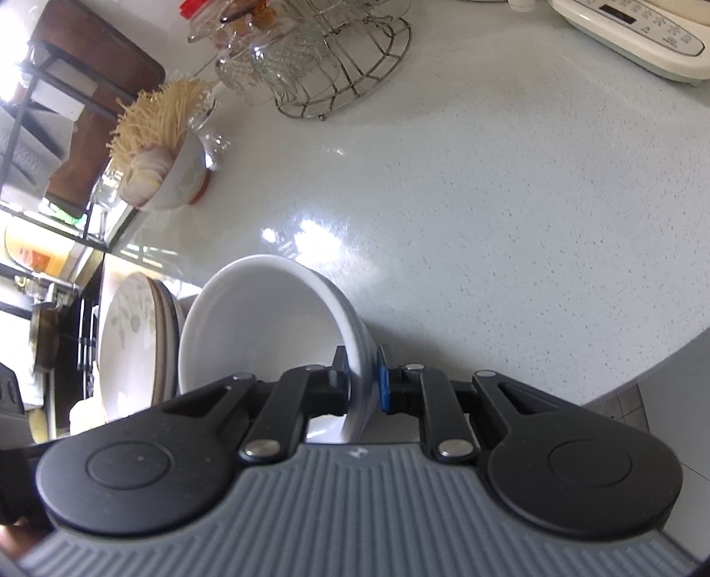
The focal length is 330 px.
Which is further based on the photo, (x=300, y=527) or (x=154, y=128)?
(x=154, y=128)

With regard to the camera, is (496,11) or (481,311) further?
(496,11)

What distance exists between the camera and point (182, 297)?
0.320 m

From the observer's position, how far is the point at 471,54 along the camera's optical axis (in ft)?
0.735

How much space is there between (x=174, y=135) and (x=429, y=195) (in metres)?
0.283

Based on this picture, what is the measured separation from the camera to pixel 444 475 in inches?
1.88

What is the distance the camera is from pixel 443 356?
0.173 metres

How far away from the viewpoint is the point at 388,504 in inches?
1.65

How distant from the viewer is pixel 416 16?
27.3 cm

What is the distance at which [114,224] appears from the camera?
50.9 cm

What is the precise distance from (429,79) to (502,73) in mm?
63

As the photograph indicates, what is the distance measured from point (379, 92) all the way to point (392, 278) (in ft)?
0.566

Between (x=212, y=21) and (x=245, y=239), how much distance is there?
0.219 m

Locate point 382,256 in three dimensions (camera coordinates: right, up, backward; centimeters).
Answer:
(1.4, 1.0, -21.2)

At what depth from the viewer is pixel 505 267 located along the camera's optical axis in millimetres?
170

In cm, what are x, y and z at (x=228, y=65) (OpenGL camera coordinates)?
(-12.8, 20.1, -25.5)

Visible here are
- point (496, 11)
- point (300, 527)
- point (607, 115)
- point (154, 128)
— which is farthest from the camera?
point (154, 128)

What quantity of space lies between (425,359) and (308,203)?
0.155m

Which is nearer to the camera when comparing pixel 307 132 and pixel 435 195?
pixel 435 195

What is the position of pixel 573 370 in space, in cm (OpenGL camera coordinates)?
(10.9, -5.0, -13.6)

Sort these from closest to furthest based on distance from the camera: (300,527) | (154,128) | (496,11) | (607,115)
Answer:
(300,527)
(607,115)
(496,11)
(154,128)

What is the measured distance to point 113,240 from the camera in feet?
1.666

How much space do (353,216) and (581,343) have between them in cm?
16.9
